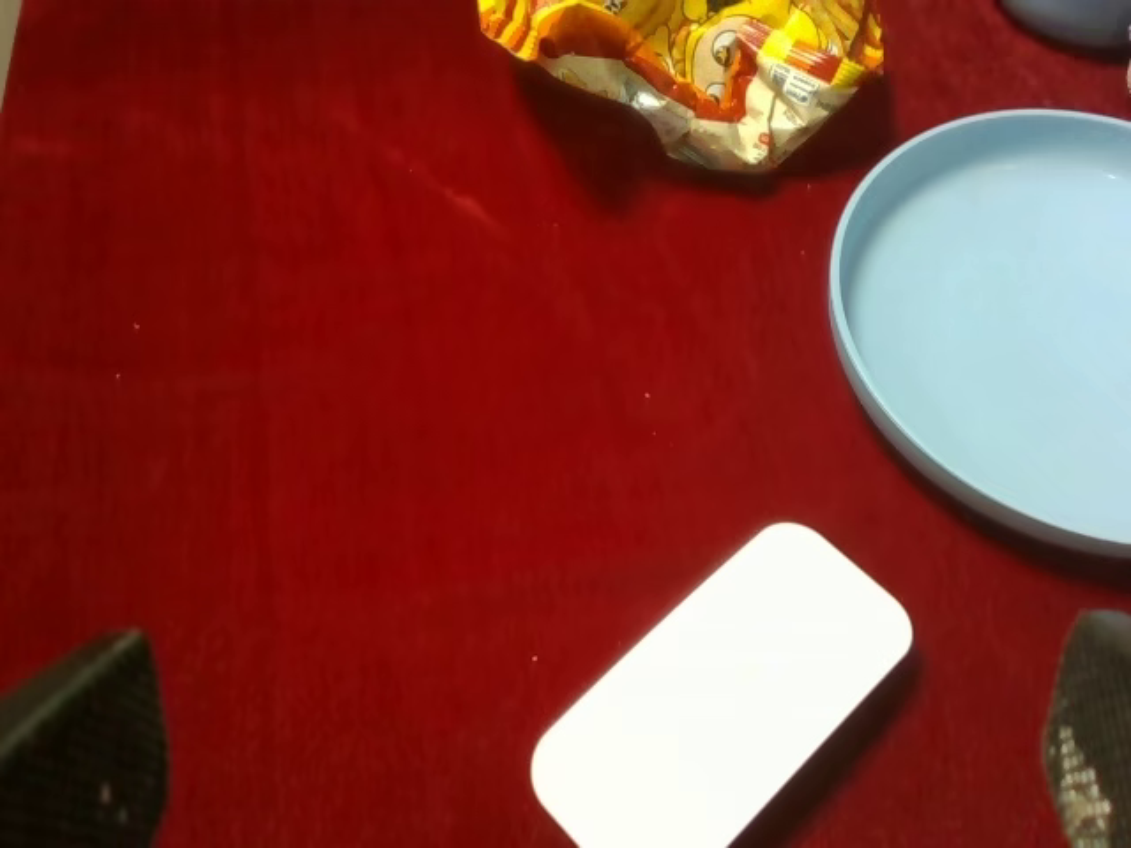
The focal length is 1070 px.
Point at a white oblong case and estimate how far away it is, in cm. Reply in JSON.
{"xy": [725, 712], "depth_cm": 33.5}
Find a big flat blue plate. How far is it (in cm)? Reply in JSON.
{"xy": [1008, 301], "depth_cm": 45.0}
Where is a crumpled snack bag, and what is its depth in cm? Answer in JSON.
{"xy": [690, 60], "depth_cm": 47.5}
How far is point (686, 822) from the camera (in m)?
0.317
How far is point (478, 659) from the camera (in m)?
0.357
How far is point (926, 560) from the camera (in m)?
0.382
